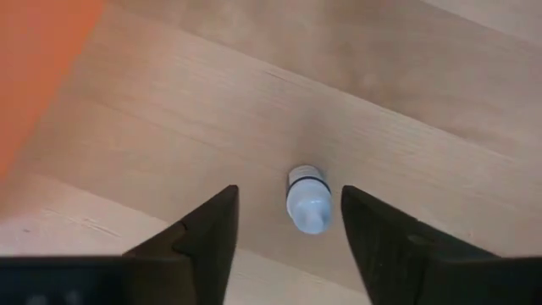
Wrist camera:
How far is the fingertip position from the tiny white-capped dropper bottle? Roughly is fine.
Answer:
The gap between the jaw tips and the tiny white-capped dropper bottle is about 1 cm.
